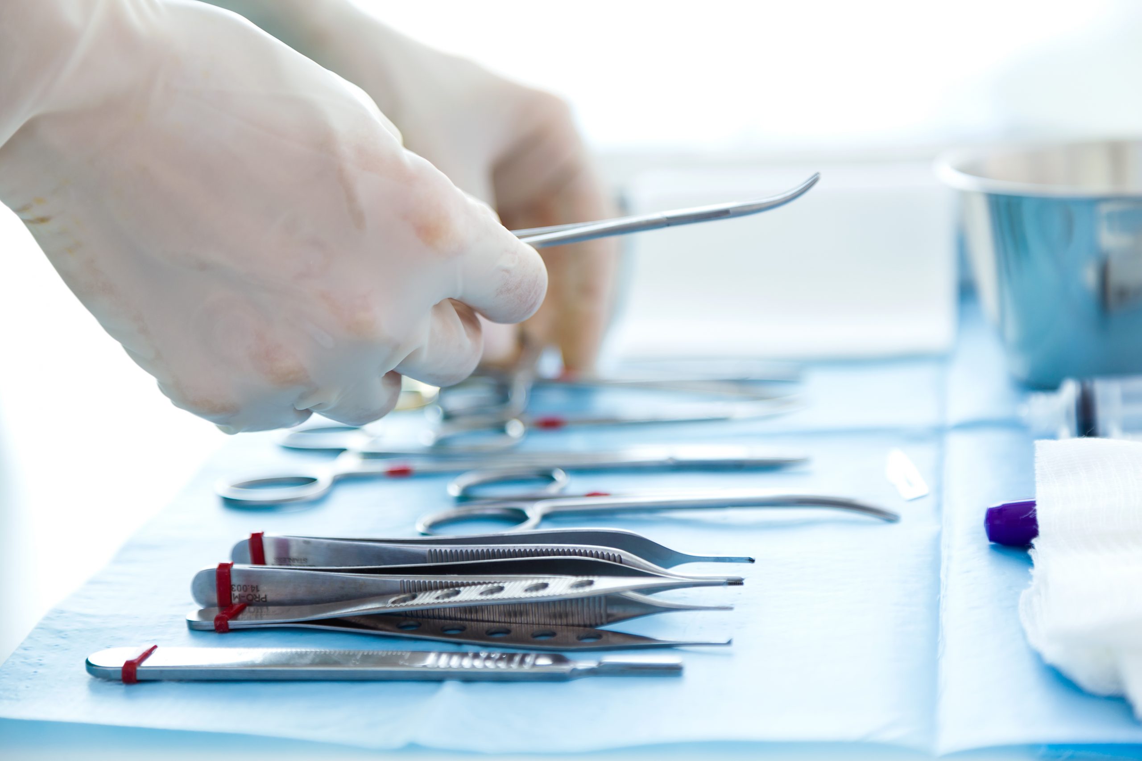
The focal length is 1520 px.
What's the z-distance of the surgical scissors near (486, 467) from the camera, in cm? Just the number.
36.5
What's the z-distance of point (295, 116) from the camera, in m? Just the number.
0.274
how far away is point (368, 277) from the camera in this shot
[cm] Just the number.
28.2
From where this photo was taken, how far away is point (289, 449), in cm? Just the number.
39.7
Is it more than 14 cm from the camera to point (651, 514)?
Yes.
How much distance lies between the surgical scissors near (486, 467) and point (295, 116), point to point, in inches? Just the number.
4.6
